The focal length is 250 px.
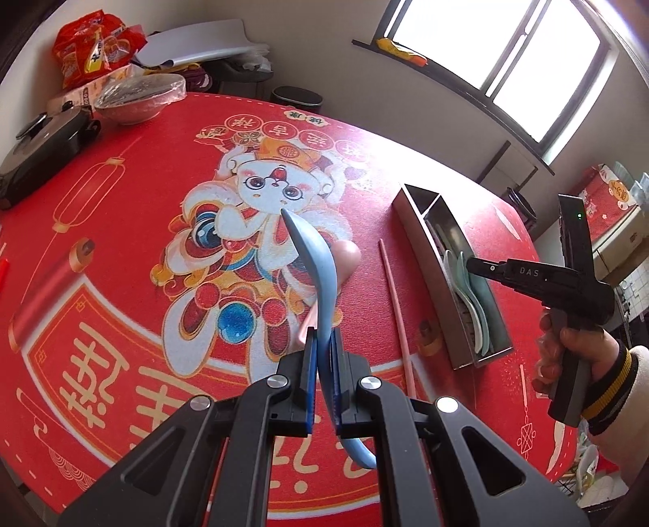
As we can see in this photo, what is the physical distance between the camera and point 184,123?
35.2 cm

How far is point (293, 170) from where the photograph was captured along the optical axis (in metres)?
0.349

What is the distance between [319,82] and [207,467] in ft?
4.329

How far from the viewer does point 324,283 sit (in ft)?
0.372

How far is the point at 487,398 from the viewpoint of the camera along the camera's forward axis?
23.5cm

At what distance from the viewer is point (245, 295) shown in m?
0.225

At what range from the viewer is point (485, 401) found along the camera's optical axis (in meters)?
0.232

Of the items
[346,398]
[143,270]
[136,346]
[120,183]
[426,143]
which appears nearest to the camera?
[346,398]

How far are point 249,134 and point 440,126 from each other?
3.787ft

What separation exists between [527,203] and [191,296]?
5.441 ft

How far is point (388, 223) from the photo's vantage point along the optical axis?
34.6 cm

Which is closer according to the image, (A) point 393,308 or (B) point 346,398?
(B) point 346,398

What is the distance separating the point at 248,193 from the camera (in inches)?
11.72

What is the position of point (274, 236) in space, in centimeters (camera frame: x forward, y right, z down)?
(27.3, -5.4, -3.7)

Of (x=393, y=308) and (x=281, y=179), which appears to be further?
(x=281, y=179)

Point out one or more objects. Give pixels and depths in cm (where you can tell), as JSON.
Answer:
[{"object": "light blue spoon", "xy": [316, 264], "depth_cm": 11.3}, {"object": "covered bowl", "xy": [138, 101]}, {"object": "black pan", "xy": [45, 146]}]

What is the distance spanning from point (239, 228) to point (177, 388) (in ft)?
0.581

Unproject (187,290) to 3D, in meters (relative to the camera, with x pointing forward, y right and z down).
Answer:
(0.208, -0.126, 0.020)
